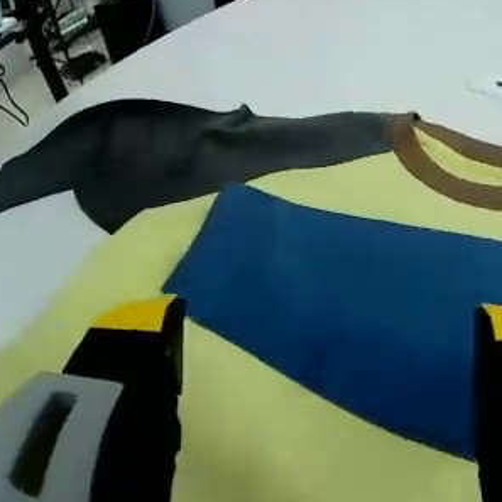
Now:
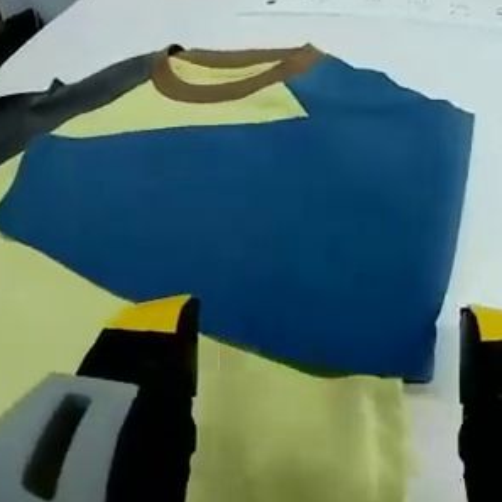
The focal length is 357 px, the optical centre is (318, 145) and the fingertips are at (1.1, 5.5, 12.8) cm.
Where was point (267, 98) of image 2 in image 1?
out of view
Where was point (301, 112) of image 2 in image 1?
out of view
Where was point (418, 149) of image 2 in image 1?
out of view
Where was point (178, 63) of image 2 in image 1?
[425, 138]
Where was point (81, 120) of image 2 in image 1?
[296, 179]
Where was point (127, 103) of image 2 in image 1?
[362, 174]
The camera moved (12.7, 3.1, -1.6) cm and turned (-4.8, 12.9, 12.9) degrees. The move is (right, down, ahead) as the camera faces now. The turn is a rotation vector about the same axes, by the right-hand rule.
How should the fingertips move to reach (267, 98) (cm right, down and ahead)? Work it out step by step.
Match in image 1: out of view, so can't triangulate
Depth ~ 22.4 cm
Right of the camera = (x - centre x) * depth / focal length = (267 - 318) * 22.4 / 357 = -3.2 cm
Down from the camera = (y - centre y) * depth / focal length = (98 - 145) * 22.4 / 357 = -2.9 cm
From the fingertips = (right, down, depth) - fingertips = (-3.2, -2.9, 22.4) - (1.1, 5.5, 12.8) = (-4.3, -8.4, 9.6) cm
Between the fingers? no
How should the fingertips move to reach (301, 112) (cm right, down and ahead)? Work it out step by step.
Match in image 1: out of view, so can't triangulate
Depth ~ 21.1 cm
Right of the camera = (x - centre x) * depth / focal length = (301 - 318) * 21.1 / 357 = -1.0 cm
Down from the camera = (y - centre y) * depth / focal length = (112 - 145) * 21.1 / 357 = -2.0 cm
From the fingertips = (right, down, depth) - fingertips = (-1.0, -2.0, 21.1) - (1.1, 5.5, 12.8) = (-2.1, -7.5, 8.3) cm
Between the fingers? no
